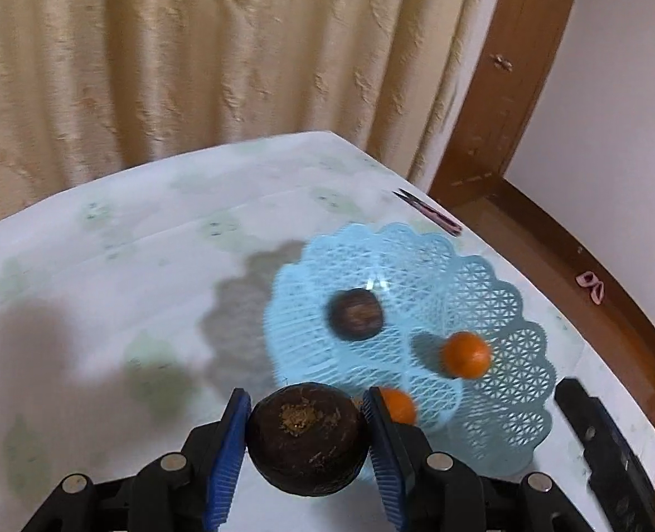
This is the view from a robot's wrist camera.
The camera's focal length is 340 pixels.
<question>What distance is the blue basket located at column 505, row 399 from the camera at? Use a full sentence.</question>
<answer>The blue basket located at column 505, row 399 appears at a camera distance of 22.3 centimeters.</answer>
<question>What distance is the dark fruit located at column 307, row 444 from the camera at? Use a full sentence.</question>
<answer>The dark fruit located at column 307, row 444 appears at a camera distance of 8.9 centimeters.</answer>
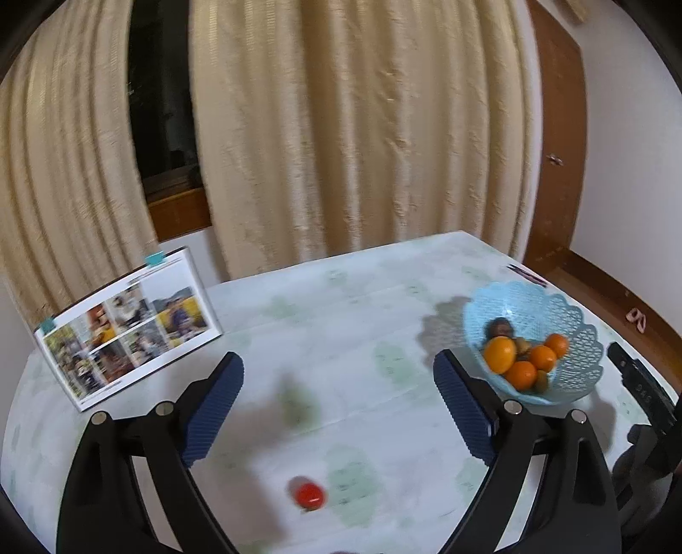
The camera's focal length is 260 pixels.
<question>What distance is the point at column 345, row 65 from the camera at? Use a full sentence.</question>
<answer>The point at column 345, row 65 appears at a camera distance of 44.5 centimeters.</answer>
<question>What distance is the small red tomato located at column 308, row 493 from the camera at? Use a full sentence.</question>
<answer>The small red tomato located at column 308, row 493 appears at a camera distance of 16.8 centimeters.</answer>
